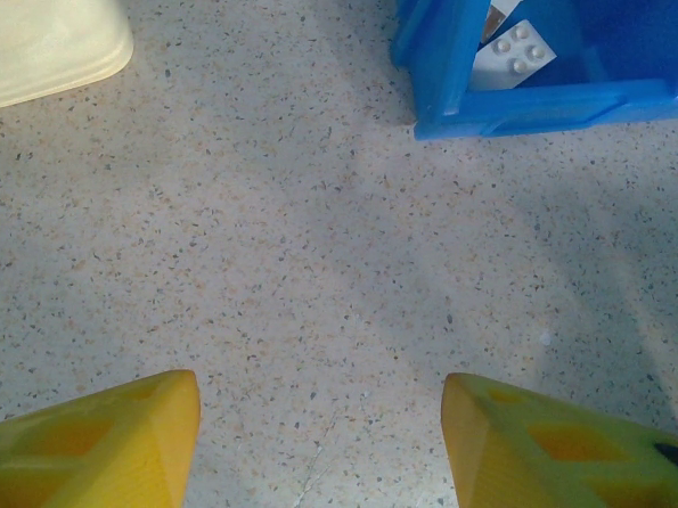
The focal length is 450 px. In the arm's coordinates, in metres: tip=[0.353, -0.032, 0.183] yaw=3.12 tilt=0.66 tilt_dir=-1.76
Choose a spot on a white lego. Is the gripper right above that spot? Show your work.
White lego: pixel (520, 52)
Spot straight below the gripper: (283, 344)
Error right in the picture ≈ 0.144 m
Error up in the picture ≈ 0.180 m
Picture right, in the arm's axes = (cos(yaw), sin(yaw)) = (cos(3.12), sin(3.12)) = (-1.000, 0.022)
Picture up, in the arm's axes = (-sin(yaw), cos(yaw)) = (-0.022, -1.000)
Move = error right × picture right + error up × picture up = 0.144 × (-1.000, 0.022) + 0.180 × (-0.022, -1.000) = (-0.148, -0.177) m
Target = tip + move = (0.353, -0.032) + (-0.148, -0.177) = (0.205, -0.209) m
Length of the move = √((-0.148)² + (-0.177)²) = 0.231 m
Lined up (within 0.02 m)? 0.231 ≥ 0.02, so no
